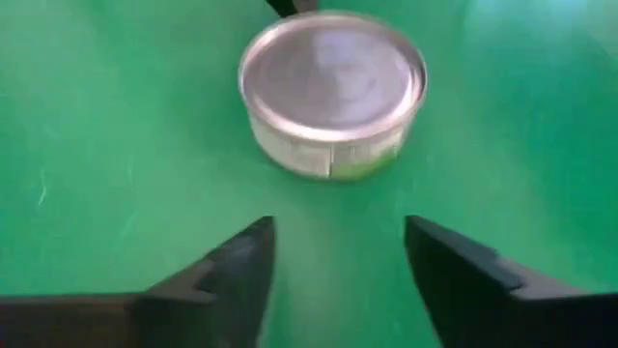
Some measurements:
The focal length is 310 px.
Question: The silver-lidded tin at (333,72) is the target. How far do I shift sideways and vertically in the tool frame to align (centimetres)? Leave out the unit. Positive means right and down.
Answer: -0.1, -4.9

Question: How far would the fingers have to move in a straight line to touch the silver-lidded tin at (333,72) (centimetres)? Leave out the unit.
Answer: 7.2

